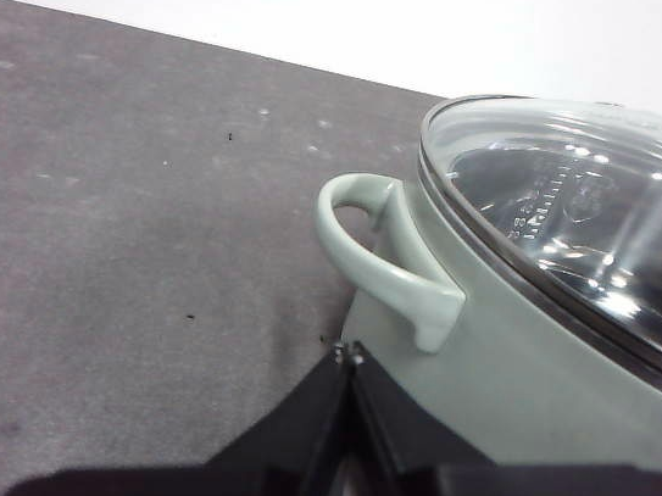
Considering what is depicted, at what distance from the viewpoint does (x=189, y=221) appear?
0.378m

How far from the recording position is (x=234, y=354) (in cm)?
28.9

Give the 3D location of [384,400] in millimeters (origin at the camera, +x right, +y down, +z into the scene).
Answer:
(10, 27, 98)

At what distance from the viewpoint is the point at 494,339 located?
15.8 cm

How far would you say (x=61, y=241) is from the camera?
1.083 ft

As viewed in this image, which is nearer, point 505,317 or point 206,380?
point 505,317

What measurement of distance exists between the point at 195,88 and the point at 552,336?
1.692 ft

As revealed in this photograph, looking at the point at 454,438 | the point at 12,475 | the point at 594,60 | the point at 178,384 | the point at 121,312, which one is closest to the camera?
the point at 454,438

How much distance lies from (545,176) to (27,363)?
27.2cm

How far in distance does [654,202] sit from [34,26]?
63.5cm

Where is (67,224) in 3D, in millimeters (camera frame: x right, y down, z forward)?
(-160, -14, 345)

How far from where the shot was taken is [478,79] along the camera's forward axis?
0.788m

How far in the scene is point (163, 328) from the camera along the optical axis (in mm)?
292

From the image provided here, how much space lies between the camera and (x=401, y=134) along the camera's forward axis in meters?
0.621

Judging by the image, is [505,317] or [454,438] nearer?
[454,438]

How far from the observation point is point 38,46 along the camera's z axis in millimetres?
571

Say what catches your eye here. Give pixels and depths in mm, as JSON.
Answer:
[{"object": "lid", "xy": [582, 222], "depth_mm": 314}]

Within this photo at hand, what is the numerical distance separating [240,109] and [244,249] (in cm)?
24.8
